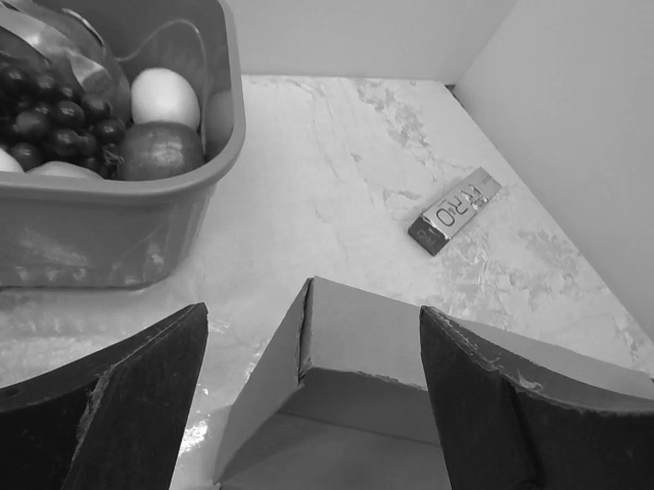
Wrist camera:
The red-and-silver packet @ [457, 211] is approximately 2 inches in width.
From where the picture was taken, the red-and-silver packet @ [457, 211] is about 21 inches away.
